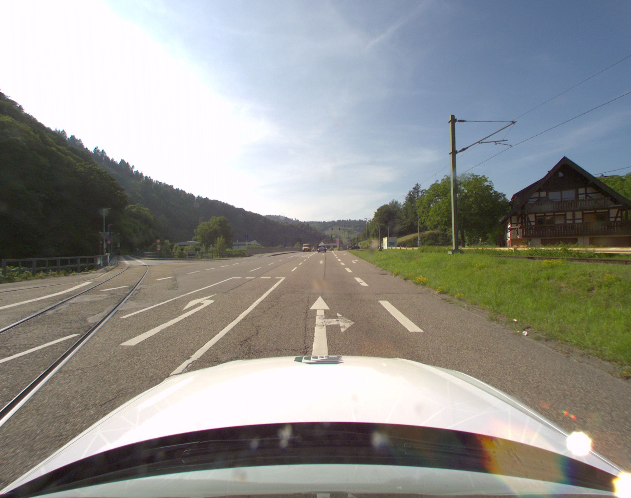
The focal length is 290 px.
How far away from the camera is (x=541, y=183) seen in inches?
1204

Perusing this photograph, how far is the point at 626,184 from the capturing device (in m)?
49.6

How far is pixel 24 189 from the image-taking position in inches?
2429

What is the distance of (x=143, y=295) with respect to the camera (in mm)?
8457

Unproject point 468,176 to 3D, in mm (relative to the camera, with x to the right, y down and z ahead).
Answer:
(25390, -11872, 48275)

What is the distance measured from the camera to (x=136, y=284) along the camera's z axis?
11.2 metres

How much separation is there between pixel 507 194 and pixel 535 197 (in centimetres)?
1149

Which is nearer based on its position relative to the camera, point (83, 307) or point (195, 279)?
point (83, 307)

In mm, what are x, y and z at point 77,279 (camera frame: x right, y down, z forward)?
(-10812, 1354, 13235)

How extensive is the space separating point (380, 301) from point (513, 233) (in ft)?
108

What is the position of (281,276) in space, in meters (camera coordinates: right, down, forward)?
(-1.64, 1.29, 13.95)

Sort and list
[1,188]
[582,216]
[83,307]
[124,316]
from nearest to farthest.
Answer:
1. [124,316]
2. [83,307]
3. [582,216]
4. [1,188]

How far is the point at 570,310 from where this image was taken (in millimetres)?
5077

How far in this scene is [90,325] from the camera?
17.1 ft

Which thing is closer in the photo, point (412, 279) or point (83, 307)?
point (83, 307)

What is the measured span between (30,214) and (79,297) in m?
74.5

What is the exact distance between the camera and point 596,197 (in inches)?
1120

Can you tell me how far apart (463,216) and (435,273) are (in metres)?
38.0

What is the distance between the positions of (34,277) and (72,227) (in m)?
82.9

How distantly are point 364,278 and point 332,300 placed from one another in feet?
16.8

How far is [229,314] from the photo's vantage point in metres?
6.19

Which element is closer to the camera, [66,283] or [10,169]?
[66,283]

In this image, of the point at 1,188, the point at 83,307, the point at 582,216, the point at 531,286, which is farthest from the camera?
the point at 1,188
